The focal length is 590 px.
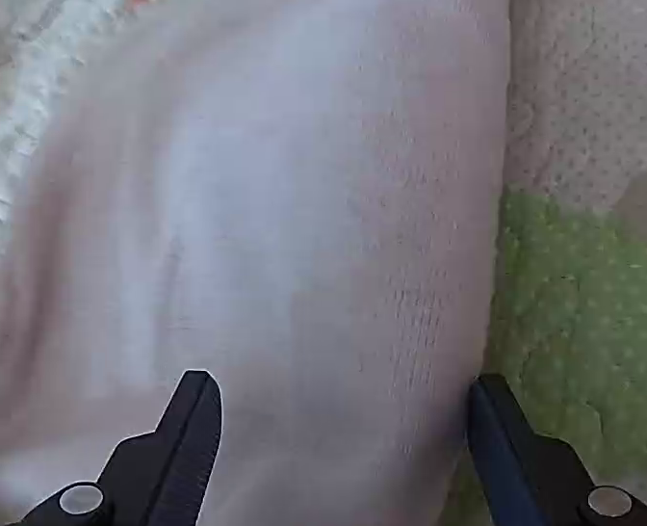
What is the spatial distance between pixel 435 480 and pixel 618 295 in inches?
2.59

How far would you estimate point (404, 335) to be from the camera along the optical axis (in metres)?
0.115

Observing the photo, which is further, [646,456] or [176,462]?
[646,456]

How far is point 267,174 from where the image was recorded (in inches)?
5.85

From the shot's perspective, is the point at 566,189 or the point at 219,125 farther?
the point at 219,125

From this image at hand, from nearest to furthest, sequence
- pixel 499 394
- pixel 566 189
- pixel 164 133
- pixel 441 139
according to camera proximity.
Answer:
pixel 499 394 → pixel 441 139 → pixel 566 189 → pixel 164 133

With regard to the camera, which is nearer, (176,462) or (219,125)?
(176,462)

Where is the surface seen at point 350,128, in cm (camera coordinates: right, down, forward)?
(0.6, -3.1, 13.7)

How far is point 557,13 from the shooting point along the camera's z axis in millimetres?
179

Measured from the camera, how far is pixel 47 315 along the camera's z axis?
0.199 metres

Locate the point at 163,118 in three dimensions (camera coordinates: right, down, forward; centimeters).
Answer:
(-5.8, -5.1, 20.3)

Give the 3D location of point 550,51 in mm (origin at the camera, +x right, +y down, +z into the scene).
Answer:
(74, -68, 175)

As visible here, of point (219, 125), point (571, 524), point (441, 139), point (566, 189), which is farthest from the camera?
point (219, 125)

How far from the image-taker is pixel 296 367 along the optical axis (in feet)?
0.401

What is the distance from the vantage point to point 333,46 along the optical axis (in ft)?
0.513

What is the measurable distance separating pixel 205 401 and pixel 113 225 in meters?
0.107

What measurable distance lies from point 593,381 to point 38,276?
18.7 centimetres

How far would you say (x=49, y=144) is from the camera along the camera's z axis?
0.750 ft

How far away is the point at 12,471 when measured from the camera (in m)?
0.169

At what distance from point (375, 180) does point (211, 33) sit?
137 mm

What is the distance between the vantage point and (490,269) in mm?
130

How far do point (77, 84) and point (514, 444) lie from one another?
245 mm

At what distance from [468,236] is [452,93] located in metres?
0.037
